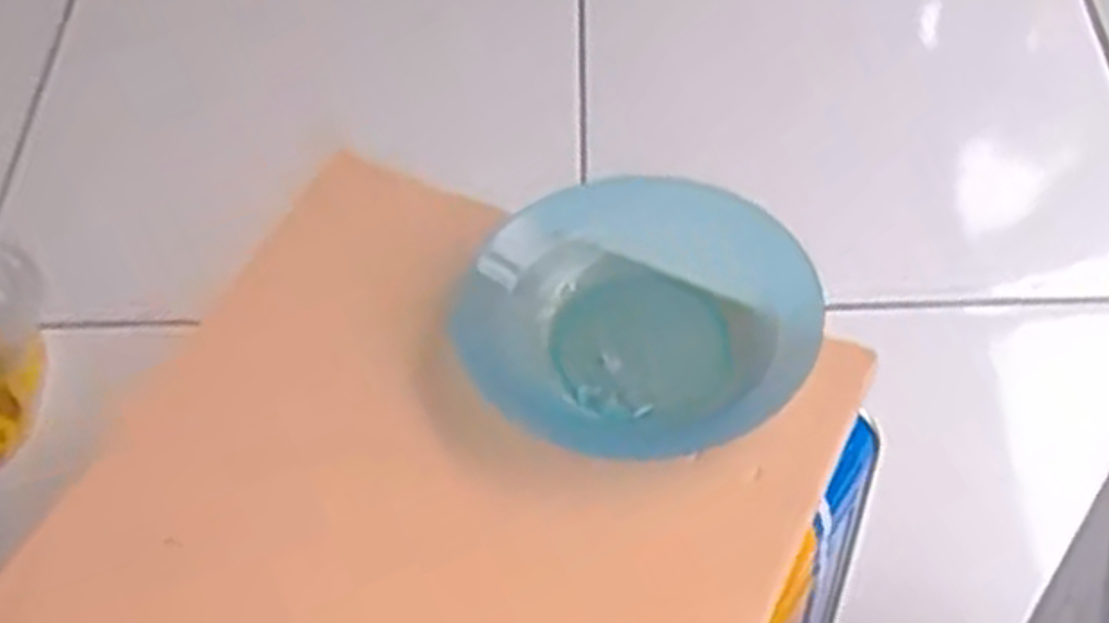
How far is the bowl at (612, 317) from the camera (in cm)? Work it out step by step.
Edge pixels: (446, 317), (824, 317)
Real size ≈ 14.1 cm
Size in pixels = 824 - 446 = 378 px
Focal length ≈ 1260 px
Distance = focal length × real size / size in pixels = 1260 × 14.1 / 378 = 47.0 cm
